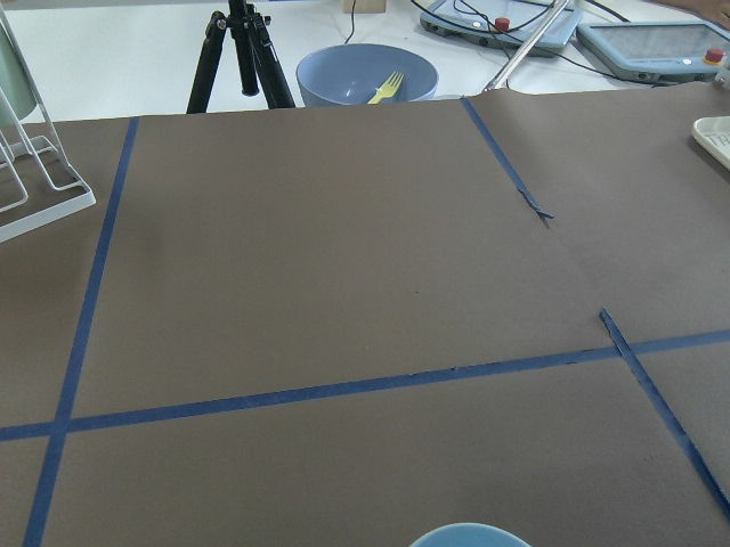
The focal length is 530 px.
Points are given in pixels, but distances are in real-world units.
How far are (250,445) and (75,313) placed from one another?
0.601 feet

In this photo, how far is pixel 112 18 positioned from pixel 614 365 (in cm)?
115.1

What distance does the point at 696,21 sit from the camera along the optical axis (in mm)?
1107

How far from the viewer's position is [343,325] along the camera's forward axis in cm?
41.1

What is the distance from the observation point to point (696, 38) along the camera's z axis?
103.6cm

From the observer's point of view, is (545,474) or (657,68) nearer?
(545,474)

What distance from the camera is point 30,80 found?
1.529 ft

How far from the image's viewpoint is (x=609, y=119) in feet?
2.138

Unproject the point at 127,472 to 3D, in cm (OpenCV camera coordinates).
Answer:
(-14.6, 12.0, 32.4)

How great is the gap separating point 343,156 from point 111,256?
255 mm

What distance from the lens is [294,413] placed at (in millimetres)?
357

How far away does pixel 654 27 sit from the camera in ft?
3.504

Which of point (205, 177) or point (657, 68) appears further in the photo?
point (657, 68)

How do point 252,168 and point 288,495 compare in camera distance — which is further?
point 252,168

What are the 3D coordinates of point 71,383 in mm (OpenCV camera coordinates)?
(-204, 74, 366)

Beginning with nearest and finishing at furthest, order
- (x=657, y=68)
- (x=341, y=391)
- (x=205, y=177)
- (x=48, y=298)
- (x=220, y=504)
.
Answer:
1. (x=220, y=504)
2. (x=341, y=391)
3. (x=48, y=298)
4. (x=205, y=177)
5. (x=657, y=68)

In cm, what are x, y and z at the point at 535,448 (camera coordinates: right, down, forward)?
(11.0, 11.2, 34.5)

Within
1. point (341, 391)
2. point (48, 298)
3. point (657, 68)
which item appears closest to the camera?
point (341, 391)

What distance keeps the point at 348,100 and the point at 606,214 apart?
430 mm

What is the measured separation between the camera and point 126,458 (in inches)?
13.00

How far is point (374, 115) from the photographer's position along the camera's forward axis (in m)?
0.638

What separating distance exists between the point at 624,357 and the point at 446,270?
0.502 feet

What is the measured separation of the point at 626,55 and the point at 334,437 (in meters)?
0.944
